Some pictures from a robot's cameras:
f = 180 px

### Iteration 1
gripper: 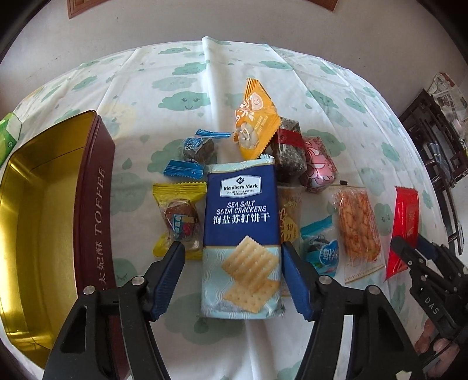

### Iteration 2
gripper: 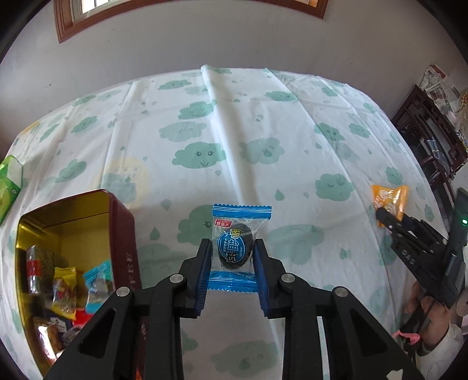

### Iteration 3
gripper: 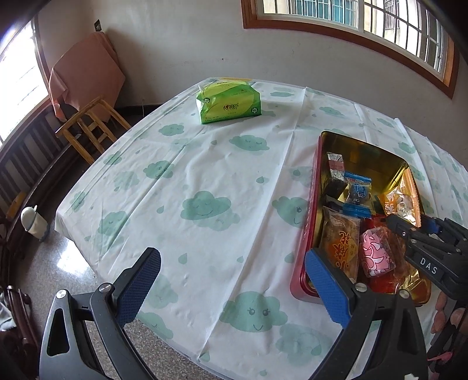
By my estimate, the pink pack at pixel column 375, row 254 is 13 cm from the camera.
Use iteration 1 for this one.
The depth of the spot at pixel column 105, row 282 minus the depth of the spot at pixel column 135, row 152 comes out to -7 cm.
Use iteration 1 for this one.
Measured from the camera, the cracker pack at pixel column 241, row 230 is 12 cm away.
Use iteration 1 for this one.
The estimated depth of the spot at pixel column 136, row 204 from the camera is 14 cm.
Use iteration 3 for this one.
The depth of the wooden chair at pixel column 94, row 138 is 76 cm.
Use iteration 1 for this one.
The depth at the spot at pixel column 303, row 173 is 16 cm.
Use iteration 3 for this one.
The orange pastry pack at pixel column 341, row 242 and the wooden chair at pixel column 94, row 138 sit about 115 cm from each other.
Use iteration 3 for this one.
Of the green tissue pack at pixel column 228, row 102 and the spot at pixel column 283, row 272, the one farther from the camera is the green tissue pack at pixel column 228, row 102.
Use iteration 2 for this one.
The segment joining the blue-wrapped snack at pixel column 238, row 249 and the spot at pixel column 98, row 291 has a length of 13 cm.
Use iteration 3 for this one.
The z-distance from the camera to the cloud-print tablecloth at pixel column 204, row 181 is 26 cm.
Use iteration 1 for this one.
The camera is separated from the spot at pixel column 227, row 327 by 11 cm.
